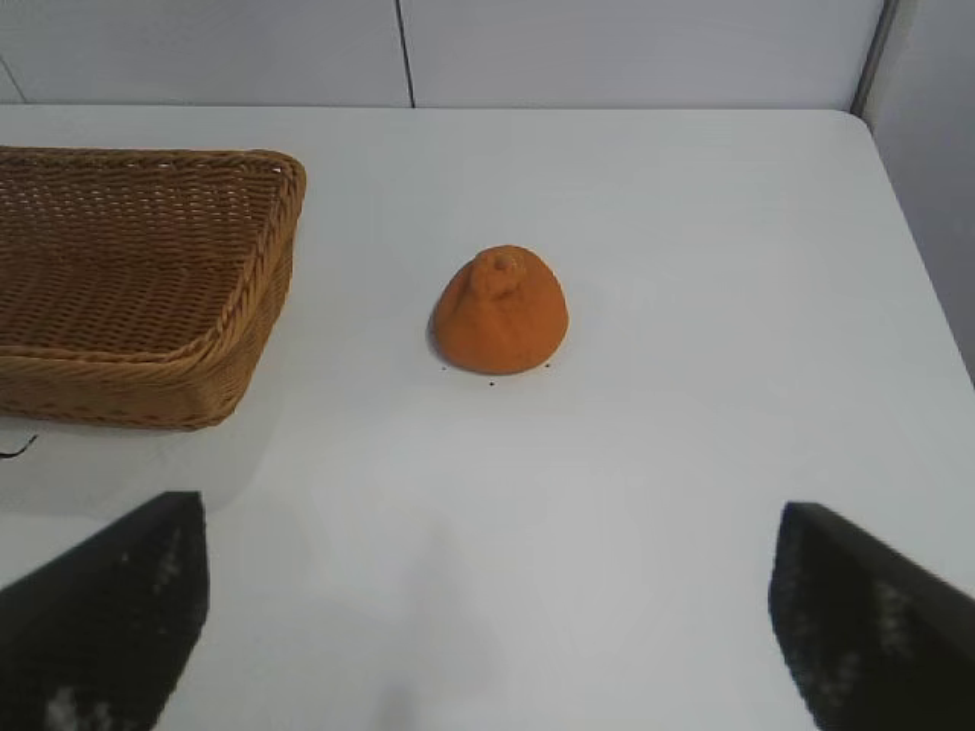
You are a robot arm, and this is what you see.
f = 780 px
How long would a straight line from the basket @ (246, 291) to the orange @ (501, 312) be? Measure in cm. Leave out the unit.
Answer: 13.9
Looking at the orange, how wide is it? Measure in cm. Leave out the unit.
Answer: 8.4
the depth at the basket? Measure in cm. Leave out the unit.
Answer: 41.8
